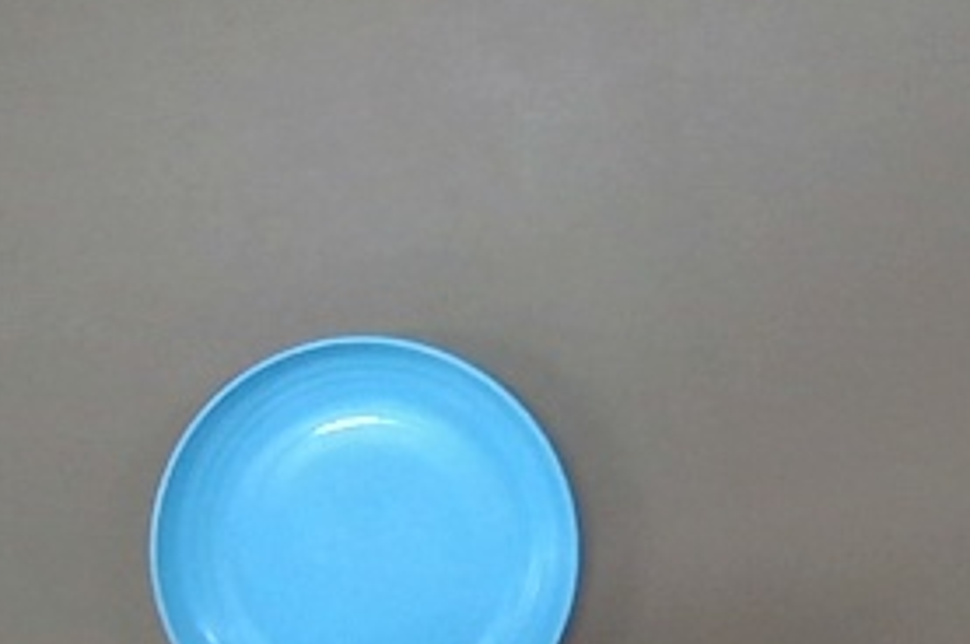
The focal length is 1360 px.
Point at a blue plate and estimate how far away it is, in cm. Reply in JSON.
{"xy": [369, 554], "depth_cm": 64.0}
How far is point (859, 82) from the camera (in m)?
0.643
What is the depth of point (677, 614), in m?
0.645
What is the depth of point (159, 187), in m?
0.650
